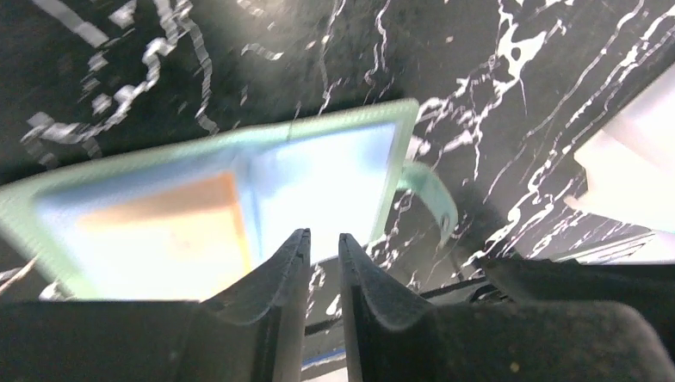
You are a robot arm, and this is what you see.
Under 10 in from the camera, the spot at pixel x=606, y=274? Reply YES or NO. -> YES
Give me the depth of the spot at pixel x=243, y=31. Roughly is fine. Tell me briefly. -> It's 4 in away.
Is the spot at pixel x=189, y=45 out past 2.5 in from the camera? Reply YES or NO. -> YES
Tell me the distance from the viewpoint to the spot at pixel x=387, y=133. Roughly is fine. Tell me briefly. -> It's about 7 in away.
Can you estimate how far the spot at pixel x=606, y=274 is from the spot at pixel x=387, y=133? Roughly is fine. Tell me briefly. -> About 4 in, straight-line.
